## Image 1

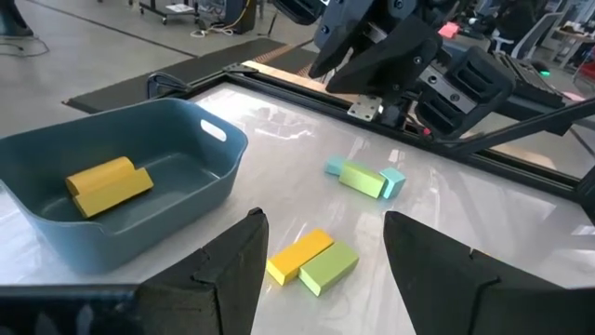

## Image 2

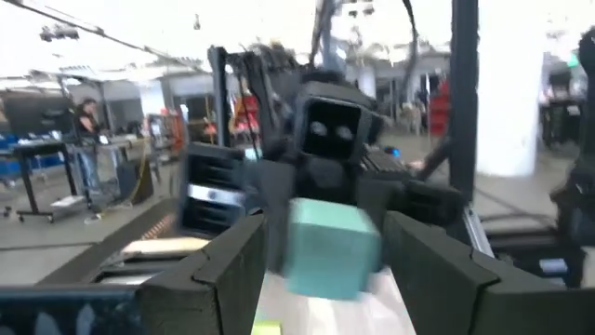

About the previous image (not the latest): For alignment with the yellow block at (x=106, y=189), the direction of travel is left.
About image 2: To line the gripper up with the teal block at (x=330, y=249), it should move 2 mm right and 15 mm down.
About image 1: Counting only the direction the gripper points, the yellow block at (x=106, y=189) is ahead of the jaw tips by 193 mm.
